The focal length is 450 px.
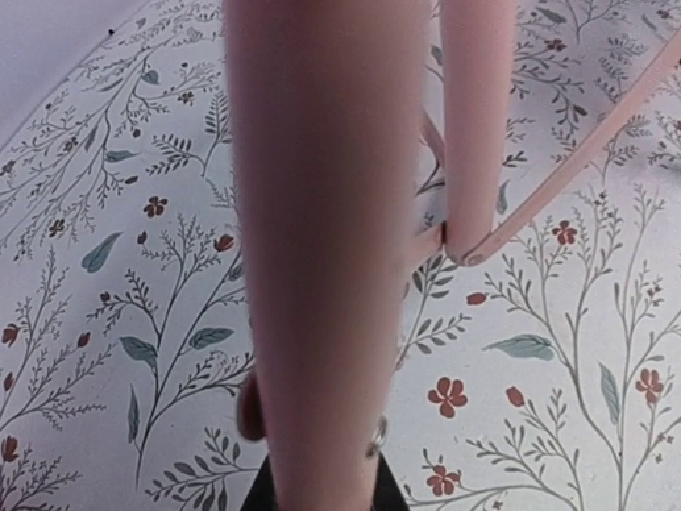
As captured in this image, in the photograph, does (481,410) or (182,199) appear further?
(182,199)

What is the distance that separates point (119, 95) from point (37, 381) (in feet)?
0.820

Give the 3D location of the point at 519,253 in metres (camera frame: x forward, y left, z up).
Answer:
(0.212, -0.089, 0.001)

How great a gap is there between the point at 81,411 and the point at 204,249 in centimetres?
11.2

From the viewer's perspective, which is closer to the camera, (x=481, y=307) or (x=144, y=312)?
(x=481, y=307)

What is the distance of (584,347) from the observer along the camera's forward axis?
18.2 cm

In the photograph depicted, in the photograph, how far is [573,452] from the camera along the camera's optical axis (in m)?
0.159

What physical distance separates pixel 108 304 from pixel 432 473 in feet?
0.618

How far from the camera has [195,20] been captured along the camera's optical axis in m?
0.391

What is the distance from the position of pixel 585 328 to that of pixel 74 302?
0.274 m

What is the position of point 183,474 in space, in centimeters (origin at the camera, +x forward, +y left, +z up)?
(17.6, 6.9, -9.8)

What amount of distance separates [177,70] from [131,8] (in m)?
0.228

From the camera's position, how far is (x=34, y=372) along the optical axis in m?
0.211

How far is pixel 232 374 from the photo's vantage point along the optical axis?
0.655 ft

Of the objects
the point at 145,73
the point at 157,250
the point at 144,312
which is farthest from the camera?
the point at 145,73

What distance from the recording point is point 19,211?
28.4 centimetres

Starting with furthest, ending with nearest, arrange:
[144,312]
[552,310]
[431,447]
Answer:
[144,312] > [552,310] > [431,447]

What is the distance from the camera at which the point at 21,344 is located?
222mm

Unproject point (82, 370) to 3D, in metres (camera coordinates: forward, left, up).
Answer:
(0.209, 0.138, -0.063)

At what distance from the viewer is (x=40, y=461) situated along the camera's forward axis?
18.3cm

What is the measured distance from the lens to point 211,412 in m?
0.190

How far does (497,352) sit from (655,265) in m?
0.102

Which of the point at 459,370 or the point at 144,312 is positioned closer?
the point at 459,370
